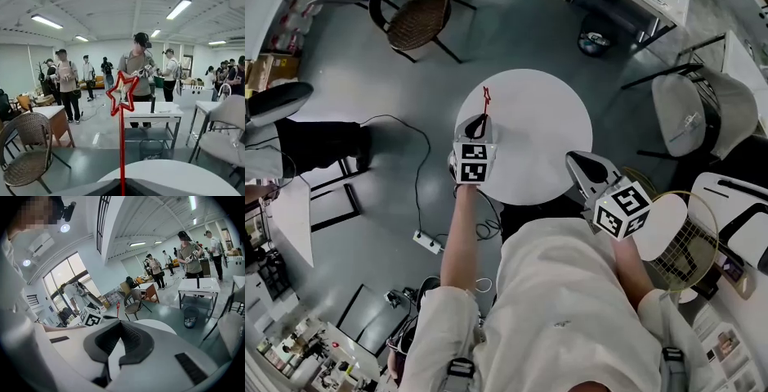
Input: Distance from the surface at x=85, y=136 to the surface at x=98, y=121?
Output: roughly 0.66 metres
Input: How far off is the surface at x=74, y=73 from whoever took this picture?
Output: roughly 2.50 metres
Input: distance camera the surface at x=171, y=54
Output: roughly 2.99 metres
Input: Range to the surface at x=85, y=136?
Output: roughly 2.15 metres
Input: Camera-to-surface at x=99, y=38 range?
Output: roughly 5.87 metres
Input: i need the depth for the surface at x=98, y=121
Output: roughly 2.77 metres
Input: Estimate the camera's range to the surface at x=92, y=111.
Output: roughly 3.42 metres
